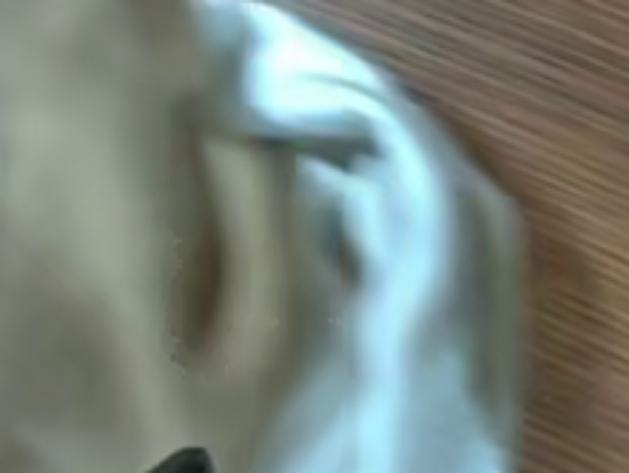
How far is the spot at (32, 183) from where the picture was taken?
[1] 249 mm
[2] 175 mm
[2]
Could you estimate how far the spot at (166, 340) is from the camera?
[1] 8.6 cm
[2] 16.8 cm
[2]
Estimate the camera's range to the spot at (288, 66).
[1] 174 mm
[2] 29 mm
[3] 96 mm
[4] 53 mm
[1]
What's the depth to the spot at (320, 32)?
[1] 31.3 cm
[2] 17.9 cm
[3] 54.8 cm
[2]
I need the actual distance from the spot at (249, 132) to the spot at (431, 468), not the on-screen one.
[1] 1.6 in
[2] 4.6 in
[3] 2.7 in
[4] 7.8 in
[3]
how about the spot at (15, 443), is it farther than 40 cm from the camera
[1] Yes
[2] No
[2]
